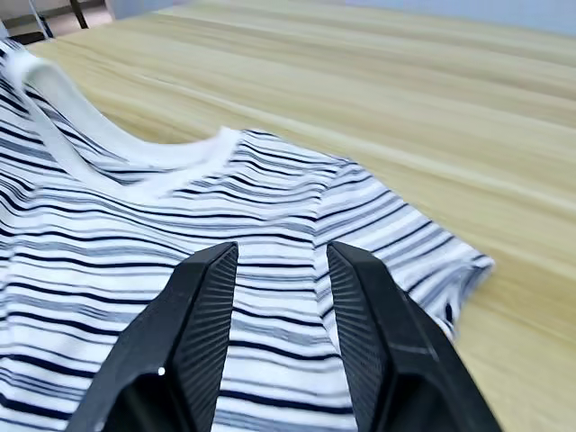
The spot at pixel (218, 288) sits 7.8 cm from the camera.
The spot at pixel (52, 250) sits 17.1 cm from the camera.
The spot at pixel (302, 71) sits 37.9 cm from the camera.
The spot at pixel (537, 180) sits 21.8 cm from the camera.
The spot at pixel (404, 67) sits 39.0 cm from the camera.
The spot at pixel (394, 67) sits 38.8 cm from the camera.
